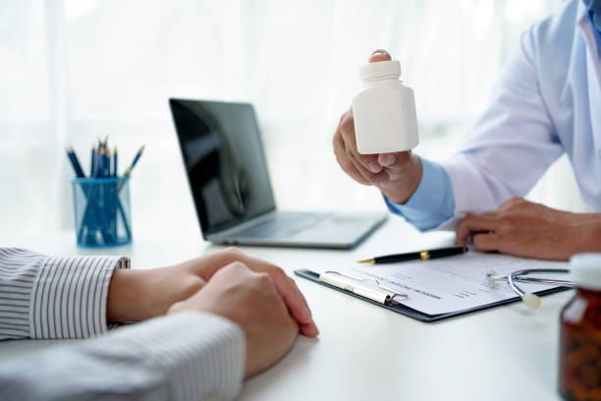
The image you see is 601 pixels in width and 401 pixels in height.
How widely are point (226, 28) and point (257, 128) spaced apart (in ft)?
1.15

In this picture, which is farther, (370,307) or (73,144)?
(73,144)

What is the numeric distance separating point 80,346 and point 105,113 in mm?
1230

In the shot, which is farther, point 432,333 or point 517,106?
point 517,106

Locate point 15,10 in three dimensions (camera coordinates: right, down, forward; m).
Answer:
(-0.72, -0.48, 1.27)

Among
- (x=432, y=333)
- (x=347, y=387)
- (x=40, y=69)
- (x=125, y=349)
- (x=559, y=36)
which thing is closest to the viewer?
(x=125, y=349)

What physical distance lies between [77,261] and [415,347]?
0.37 meters

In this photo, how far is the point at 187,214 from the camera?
1.60 metres

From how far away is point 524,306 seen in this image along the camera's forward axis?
576 millimetres

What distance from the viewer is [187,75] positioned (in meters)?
1.51

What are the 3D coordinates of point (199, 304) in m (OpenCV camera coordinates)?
(-0.09, 0.09, 0.44)

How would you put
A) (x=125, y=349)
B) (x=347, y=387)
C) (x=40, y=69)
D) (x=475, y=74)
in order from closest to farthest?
(x=125, y=349) < (x=347, y=387) < (x=40, y=69) < (x=475, y=74)

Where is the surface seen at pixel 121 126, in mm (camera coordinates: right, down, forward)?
(-517, -214, 1450)

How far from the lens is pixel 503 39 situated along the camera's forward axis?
161 centimetres

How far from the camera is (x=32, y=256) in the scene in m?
0.58

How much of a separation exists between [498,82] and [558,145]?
0.68ft

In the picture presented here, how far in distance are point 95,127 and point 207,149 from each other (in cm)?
52

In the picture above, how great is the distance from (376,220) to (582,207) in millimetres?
892

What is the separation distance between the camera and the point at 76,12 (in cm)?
136

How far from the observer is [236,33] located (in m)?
1.52

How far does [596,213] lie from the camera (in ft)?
2.64

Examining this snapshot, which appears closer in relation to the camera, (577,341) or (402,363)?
(577,341)

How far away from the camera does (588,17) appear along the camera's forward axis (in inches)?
37.8
